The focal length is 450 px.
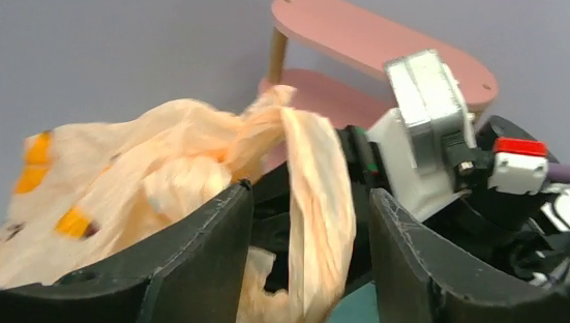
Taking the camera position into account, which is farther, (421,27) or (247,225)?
(421,27)

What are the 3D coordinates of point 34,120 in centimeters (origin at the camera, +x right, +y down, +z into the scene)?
(-36.7, -6.1, 68.6)

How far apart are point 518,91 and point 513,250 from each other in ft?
2.094

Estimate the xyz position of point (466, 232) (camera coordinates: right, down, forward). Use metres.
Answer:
(0.105, 0.041, 0.252)

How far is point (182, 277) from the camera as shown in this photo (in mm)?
85

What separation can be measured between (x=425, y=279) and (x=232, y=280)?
6.5 cm

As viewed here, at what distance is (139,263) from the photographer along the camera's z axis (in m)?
0.085

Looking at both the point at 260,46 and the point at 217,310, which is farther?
the point at 260,46

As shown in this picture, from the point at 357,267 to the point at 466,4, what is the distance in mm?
738

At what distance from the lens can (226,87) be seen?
3.462ft

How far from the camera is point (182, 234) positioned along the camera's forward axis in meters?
0.101

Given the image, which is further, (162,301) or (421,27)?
(421,27)

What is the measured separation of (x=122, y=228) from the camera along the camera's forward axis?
0.179 metres

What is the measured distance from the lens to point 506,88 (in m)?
0.829

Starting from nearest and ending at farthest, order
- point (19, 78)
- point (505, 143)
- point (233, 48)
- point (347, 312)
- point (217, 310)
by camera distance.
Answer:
1. point (217, 310)
2. point (505, 143)
3. point (19, 78)
4. point (347, 312)
5. point (233, 48)

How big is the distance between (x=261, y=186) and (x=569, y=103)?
770mm

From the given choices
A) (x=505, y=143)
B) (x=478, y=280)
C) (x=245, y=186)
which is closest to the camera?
(x=478, y=280)

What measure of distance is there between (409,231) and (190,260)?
48 millimetres

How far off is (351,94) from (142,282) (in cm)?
85.0

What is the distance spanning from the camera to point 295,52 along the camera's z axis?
1091 millimetres

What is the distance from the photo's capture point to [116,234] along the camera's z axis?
17.8cm

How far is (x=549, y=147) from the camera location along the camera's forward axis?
839mm

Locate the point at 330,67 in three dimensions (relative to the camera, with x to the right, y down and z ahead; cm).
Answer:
(11.0, -22.3, 105.6)
